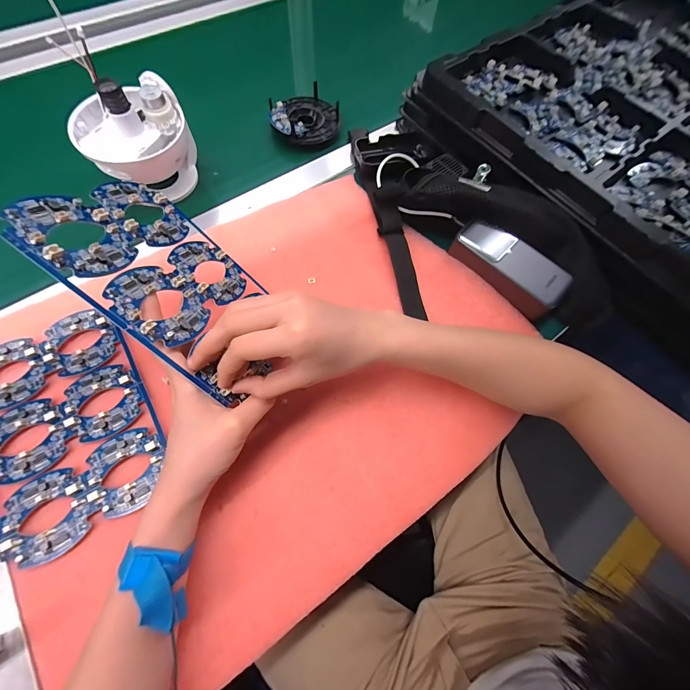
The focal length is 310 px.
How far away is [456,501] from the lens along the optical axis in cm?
50.4

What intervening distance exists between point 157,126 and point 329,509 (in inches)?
17.71

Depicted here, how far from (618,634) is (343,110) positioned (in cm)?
139.5

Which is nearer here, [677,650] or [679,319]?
[677,650]

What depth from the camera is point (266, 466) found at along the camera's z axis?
0.29m

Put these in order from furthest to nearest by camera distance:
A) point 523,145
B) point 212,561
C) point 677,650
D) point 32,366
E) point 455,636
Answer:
point 455,636 → point 523,145 → point 32,366 → point 212,561 → point 677,650

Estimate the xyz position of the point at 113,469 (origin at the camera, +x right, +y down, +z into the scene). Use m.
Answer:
(-0.204, 0.109, 0.273)

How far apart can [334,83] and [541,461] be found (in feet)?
4.12

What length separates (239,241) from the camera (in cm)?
36.6

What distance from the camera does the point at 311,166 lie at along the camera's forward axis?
40.86 inches

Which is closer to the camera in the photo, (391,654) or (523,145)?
(523,145)

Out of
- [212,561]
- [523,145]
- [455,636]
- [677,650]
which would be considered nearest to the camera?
[677,650]

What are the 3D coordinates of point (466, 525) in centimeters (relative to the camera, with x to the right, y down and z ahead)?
(18.9, 28.1, 48.3)

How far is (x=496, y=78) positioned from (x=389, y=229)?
0.27 meters

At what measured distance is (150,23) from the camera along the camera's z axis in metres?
0.62

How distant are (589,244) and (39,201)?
19.48 inches

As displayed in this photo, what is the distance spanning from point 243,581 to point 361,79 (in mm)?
1347

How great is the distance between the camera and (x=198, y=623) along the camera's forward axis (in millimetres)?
241

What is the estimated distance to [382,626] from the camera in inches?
16.57

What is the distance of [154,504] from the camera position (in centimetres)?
21.8

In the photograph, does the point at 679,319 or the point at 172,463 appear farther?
the point at 679,319

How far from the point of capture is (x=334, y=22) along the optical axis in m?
0.92

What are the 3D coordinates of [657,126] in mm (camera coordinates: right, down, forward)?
(382, -267, 379)
